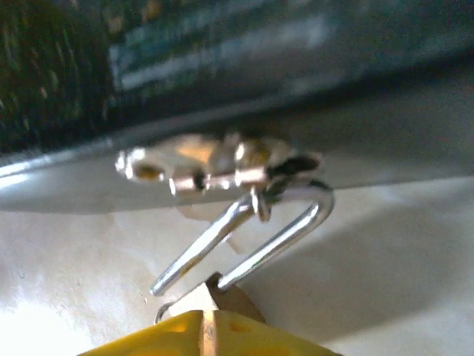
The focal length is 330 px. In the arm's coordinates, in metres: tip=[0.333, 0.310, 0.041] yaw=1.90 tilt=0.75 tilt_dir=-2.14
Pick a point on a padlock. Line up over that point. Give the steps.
Padlock: pixel (219, 302)
Going straight down, the gripper lands at: (246, 309)
Gap right in the image ≈ -0.004 m
Gap up in the image ≈ 0.004 m
Image right, in the arm's axes = (cos(yaw), sin(yaw)) = (cos(1.90), sin(1.90)) = (-0.323, 0.946)
Image up, in the arm's axes = (-sin(yaw), cos(yaw)) = (-0.946, -0.323)
Move = gap right * image right + gap up * image up = -0.004 * (-0.323, 0.946) + 0.004 * (-0.946, -0.323) = (-0.002, -0.005) m
Target = tip + move = (0.333, 0.310) + (-0.002, -0.005) = (0.331, 0.305) m
Length of the move = sqrt((-0.002)^2 + (-0.005)^2) = 0.005 m
Lined up to begin with (within 0.02 m)? 0.005 < 0.02, so yes
